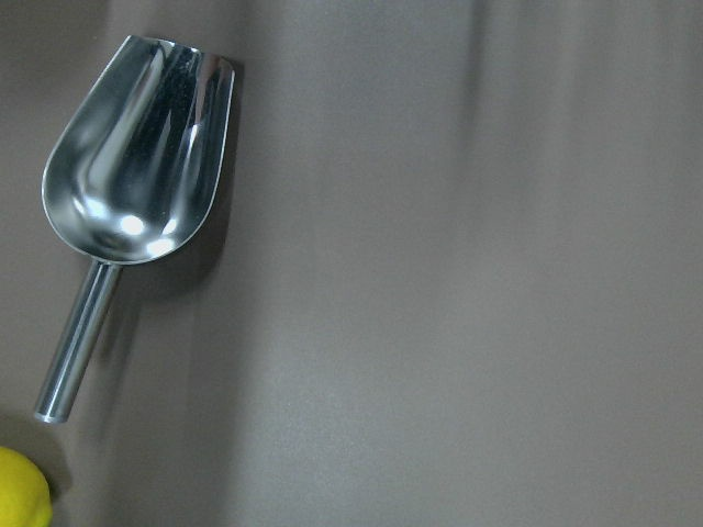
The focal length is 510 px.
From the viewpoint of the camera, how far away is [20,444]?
337 millimetres

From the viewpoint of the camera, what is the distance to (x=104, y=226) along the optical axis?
29.3cm

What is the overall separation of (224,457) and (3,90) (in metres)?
0.283

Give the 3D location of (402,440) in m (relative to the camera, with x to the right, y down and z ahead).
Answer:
(0.033, 0.121, 0.342)

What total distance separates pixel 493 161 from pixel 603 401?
17.8 centimetres

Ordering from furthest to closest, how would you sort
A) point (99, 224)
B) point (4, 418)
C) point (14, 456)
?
point (4, 418)
point (14, 456)
point (99, 224)

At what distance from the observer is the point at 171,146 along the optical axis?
30.8 cm

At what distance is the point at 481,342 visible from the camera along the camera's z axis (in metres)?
0.341

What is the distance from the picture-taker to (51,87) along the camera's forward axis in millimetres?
332

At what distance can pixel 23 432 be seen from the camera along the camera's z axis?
1.107 feet

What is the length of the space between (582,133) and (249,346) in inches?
10.35

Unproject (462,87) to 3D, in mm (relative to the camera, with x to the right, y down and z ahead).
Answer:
(73, -115, 335)

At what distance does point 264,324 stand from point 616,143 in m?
0.264

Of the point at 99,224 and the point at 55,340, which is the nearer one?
the point at 99,224

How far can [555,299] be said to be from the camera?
0.341 metres

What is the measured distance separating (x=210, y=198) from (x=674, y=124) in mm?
307

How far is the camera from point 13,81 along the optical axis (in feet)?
1.087

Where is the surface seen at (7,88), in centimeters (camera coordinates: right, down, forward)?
(-22.7, -11.4, 33.1)

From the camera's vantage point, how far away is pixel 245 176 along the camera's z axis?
33.5 centimetres

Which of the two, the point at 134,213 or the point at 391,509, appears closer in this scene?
the point at 134,213

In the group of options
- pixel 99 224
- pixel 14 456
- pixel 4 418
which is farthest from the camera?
pixel 4 418

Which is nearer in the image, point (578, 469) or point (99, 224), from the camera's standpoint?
point (99, 224)

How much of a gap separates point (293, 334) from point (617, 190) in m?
0.237
